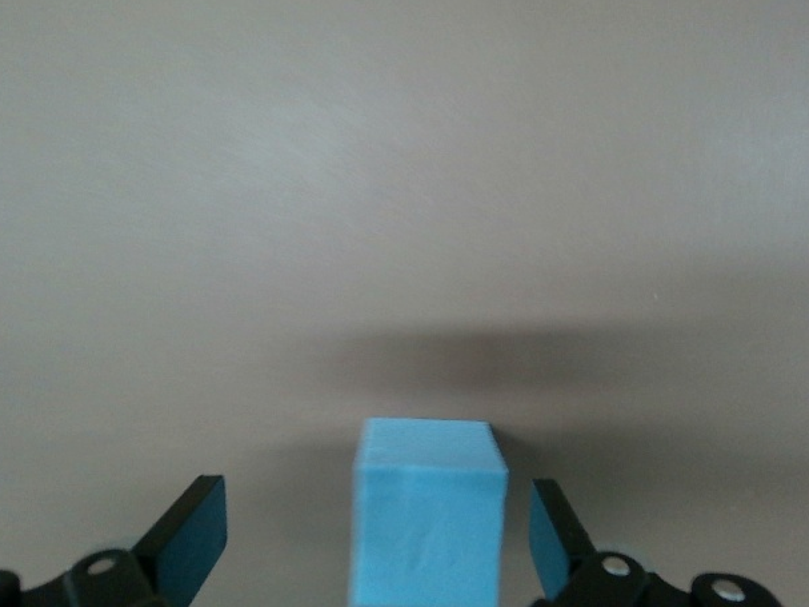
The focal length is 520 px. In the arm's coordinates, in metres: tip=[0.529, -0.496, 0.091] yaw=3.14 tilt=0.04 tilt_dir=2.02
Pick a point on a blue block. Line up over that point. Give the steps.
Blue block: pixel (425, 522)
Where the gripper would land: (381, 469)
Gap right in the image ≈ 0.015 m
Gap up in the image ≈ -0.019 m
Image right, in the arm's axes = (cos(yaw), sin(yaw)) = (cos(3.14), sin(3.14)) = (-1.000, 0.002)
Image up, in the arm's axes = (-sin(yaw), cos(yaw)) = (-0.002, -1.000)
Move = gap right × image right + gap up × image up = 0.015 × (-1.000, 0.002) + (-0.019) × (-0.002, -1.000) = (-0.015, 0.019) m
New position = tip + move = (0.529, -0.496) + (-0.015, 0.019) = (0.514, -0.477) m
Distance to move = √((-0.015)² + 0.019²) = 0.024 m
Lined up already (within 0.02 m)? 0.024 ≥ 0.02, so no
